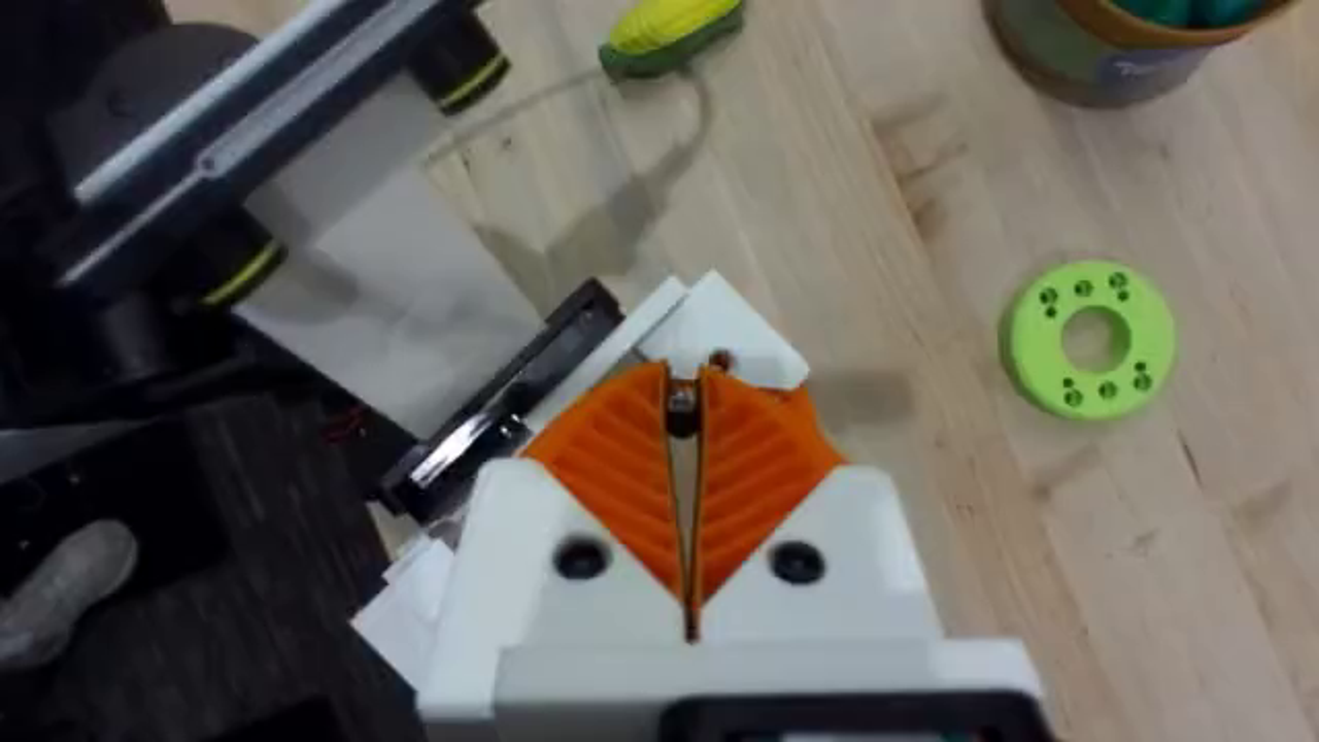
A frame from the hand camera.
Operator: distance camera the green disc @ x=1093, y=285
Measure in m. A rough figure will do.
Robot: Close to 0.41 m.
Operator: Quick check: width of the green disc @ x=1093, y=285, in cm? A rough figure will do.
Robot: It measures about 9 cm.
